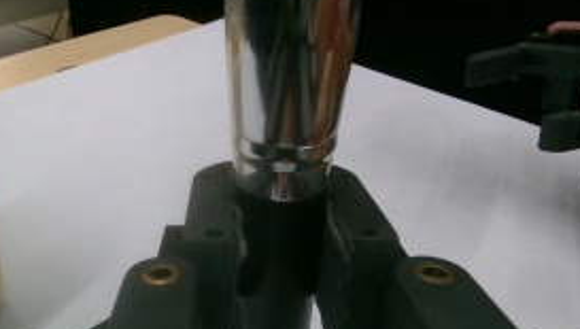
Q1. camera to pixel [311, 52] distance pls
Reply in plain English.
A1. Close to 0.065 m.

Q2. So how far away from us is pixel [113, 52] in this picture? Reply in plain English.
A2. Approximately 0.536 m.

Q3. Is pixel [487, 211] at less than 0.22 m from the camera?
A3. no

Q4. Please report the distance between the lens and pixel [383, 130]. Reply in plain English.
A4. It's 0.463 m away.

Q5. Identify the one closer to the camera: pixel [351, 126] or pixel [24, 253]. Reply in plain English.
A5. It's pixel [24, 253].

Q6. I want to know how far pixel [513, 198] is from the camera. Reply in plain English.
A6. 0.409 m.

